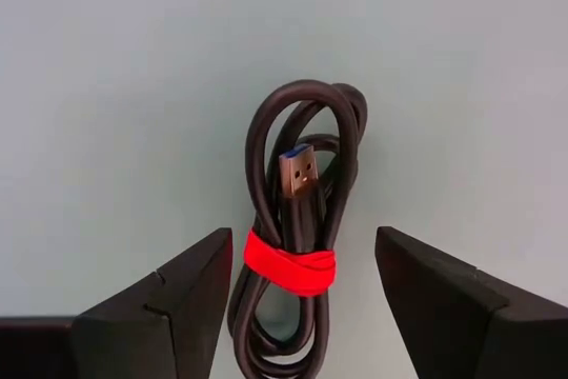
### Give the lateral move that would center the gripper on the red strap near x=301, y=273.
0.4 cm left

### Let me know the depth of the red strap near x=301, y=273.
10.9 cm

